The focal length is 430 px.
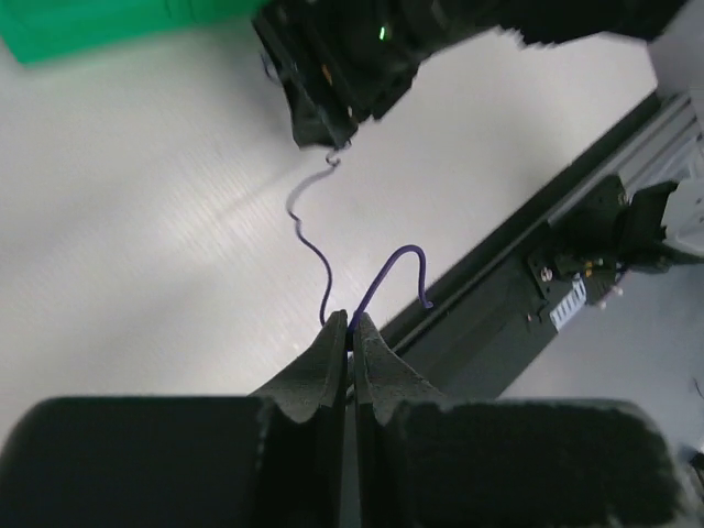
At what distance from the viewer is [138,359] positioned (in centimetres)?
34.7

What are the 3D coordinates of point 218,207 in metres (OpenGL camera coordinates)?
(-0.116, 0.054, -0.367)

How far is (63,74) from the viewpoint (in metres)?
0.314

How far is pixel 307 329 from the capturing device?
0.408 metres

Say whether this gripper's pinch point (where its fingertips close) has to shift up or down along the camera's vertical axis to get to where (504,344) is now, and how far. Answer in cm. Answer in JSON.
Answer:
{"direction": "down", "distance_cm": 7.0}

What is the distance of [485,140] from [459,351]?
239 millimetres

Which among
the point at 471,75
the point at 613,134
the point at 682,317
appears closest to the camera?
the point at 471,75

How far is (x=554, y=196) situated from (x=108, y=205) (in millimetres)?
489

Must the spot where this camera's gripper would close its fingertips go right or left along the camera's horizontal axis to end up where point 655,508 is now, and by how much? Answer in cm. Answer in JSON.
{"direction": "right", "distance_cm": 2.2}

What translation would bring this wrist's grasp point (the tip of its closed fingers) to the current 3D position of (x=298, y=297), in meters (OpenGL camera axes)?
(-0.051, -0.008, -0.253)

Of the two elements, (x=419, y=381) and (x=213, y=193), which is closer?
(x=419, y=381)

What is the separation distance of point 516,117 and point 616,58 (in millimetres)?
202

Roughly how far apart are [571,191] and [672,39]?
0.952ft

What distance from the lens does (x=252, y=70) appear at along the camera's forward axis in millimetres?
372

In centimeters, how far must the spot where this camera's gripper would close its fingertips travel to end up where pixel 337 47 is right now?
19.7

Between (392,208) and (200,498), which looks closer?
(200,498)

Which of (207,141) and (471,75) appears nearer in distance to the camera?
(207,141)

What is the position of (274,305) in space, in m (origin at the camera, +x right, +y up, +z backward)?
(-0.073, -0.031, -0.393)

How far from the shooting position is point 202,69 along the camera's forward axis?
0.355 meters

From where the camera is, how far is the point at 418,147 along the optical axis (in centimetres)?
44.7

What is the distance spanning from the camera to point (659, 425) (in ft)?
2.146

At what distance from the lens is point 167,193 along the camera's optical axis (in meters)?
0.349

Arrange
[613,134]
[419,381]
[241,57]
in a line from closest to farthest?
[419,381]
[241,57]
[613,134]

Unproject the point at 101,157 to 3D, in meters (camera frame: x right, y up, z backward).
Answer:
(-0.194, 0.087, -0.328)

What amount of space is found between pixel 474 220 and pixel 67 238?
388mm

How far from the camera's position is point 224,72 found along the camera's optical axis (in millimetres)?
362

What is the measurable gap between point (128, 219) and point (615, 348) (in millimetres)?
621
